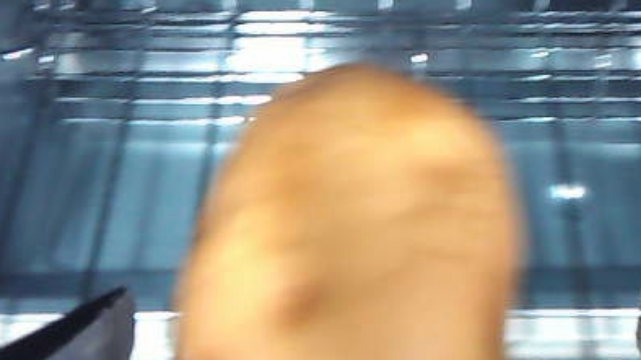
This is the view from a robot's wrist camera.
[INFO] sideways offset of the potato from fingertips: left: 0.3 inches
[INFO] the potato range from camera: 5.4 inches
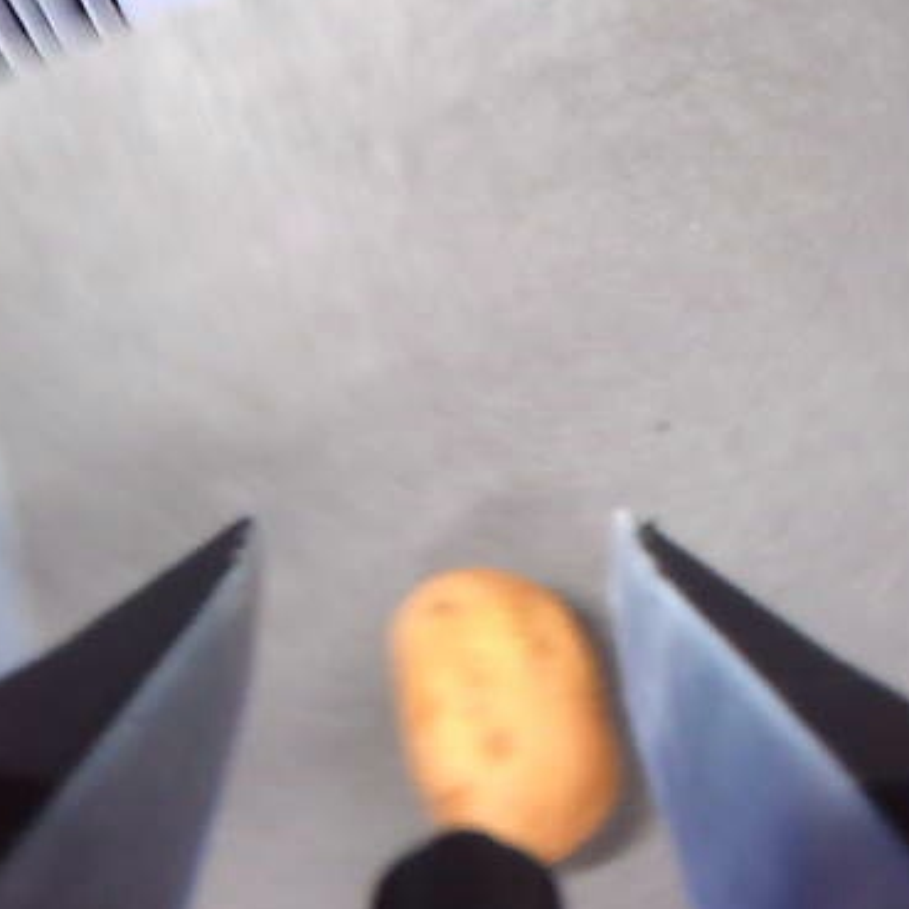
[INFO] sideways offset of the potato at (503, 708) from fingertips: right: 0.6 inches
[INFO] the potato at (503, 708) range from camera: 13.3 inches
